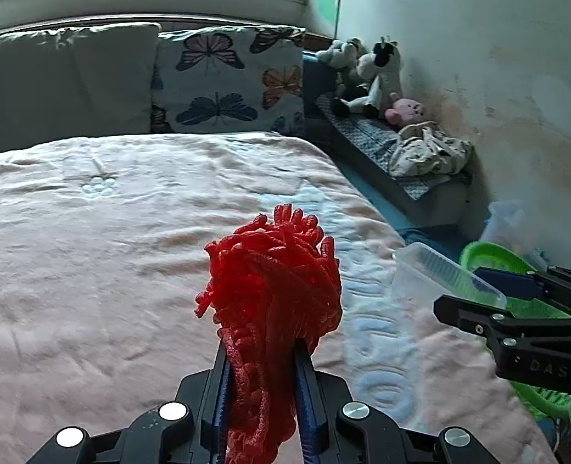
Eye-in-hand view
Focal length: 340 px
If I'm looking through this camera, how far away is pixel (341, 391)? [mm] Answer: Roughly 88 mm from the viewpoint.
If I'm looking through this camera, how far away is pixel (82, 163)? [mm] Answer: Roughly 361 mm from the viewpoint.
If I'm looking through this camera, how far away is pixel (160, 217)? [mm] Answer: Roughly 315 mm from the viewpoint.
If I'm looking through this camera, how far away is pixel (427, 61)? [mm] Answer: Roughly 1119 mm from the viewpoint.
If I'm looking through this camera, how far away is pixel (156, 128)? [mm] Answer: Roughly 987 mm from the viewpoint.
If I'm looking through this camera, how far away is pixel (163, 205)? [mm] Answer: Roughly 331 mm from the viewpoint.
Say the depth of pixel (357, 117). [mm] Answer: About 1234 mm from the camera.
